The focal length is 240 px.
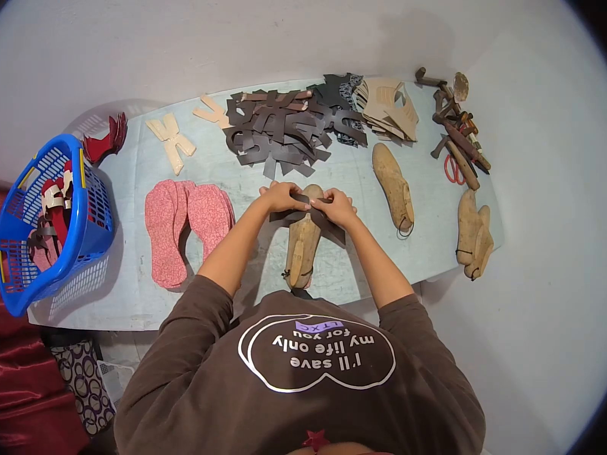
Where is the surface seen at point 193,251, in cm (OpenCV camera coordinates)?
(-27.6, 6.1, 54.6)

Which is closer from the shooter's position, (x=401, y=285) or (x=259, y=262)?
(x=401, y=285)

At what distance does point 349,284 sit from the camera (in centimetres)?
57.2

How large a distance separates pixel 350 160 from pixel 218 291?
487 millimetres

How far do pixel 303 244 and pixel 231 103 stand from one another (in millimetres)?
484

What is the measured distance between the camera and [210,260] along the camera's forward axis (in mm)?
360

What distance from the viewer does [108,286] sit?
491 mm

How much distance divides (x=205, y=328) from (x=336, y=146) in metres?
0.560

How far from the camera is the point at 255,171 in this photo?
0.598 meters

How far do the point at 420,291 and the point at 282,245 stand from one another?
1200mm

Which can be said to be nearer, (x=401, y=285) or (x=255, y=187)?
(x=401, y=285)

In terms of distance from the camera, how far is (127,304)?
0.489m

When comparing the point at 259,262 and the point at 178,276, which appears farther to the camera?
the point at 259,262

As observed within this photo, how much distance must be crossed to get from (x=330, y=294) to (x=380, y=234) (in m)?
0.207

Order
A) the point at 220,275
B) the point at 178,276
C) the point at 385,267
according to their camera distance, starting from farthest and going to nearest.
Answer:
1. the point at 178,276
2. the point at 385,267
3. the point at 220,275

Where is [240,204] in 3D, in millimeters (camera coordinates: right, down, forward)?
(-161, -59, 581)

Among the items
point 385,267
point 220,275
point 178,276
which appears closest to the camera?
point 220,275

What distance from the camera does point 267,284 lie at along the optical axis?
0.557m

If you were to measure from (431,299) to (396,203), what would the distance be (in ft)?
3.206

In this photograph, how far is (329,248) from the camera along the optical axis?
1.913 ft

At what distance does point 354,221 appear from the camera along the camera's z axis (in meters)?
0.473

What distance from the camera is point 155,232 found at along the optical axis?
480 millimetres

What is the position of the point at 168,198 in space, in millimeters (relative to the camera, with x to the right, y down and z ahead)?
(-325, -72, 498)
